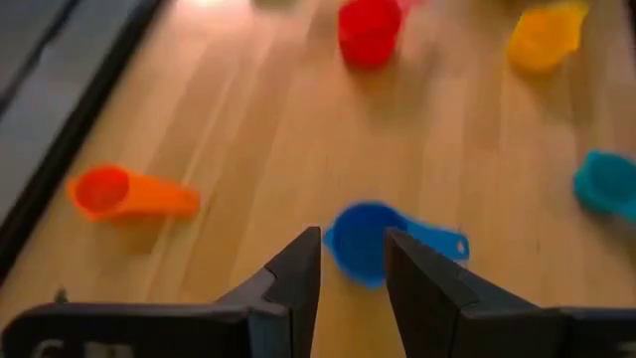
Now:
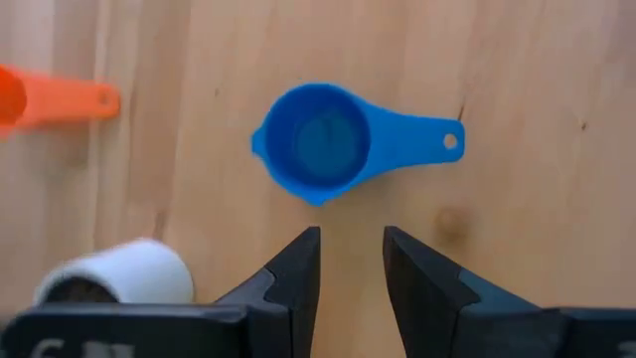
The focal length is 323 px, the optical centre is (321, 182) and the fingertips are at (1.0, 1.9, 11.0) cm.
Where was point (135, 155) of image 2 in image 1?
[200, 248]
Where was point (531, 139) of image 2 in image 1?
[509, 252]
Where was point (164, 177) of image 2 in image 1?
[222, 269]
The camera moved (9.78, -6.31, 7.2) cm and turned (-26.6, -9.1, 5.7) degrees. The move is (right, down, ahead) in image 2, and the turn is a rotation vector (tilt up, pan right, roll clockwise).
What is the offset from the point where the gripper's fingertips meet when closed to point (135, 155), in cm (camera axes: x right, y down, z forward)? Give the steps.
Match in image 1: (200, 248)
Lens distortion: small
Corrected for the turn = (200, 248) rotated by (26.6, 9.1, -5.7) degrees = (255, 104)
Parallax in x = 255 − 135 = 120 px
Pixels from centre = 255 − 321 = -66 px
Depth = (focal length × move right − pixels from centre × move ahead) / parallax = (323 × 9.78 − (-66) × 7.2) / 120 = (3158.94 − (-475.2)) / 120 = 3634.14 / 120 = 30.3 cm
Right of the camera ≈ -17.6 cm
Down from the camera ≈ -2.5 cm
From the fingertips = (right, down, depth) − fingertips = (-17.6, -2.5, 30.3) − (1.0, 1.9, 11.0) = (-18.6, -4.4, 19.3) cm
Between the fingers? no
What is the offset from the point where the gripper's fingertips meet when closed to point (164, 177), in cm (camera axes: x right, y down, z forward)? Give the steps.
Match in image 1: (222, 269)
Lens distortion: small
Corrected for the turn = (222, 269) rotated by (26.6, 9.1, -5.7) degrees = (279, 122)
Parallax in x = 279 − 164 = 115 px
Pixels from centre = 279 − 321 = -42 px
Depth = (focal length × move right − pixels from centre × move ahead) / parallax = (323 × 9.78 − (-42) × 7.2) / 115 = (3158.94 − (-302.4)) / 115 = 3461.34 / 115 = 30.1 cm
Right of the camera = (x − centre x) × depth / focal length = (164 − 321) × 30.1 / 323 = -14.6 cm
Down from the camera = (y − centre y) × depth / focal length = (177 − 182) × 30.1 / 323 = -0.5 cm
From the fingertips = (right, down, depth) − fingertips = (-14.6, -0.5, 30.1) − (1.0, 1.9, 11.0) = (-15.6, -2.4, 19.1) cm
Between the fingers? no
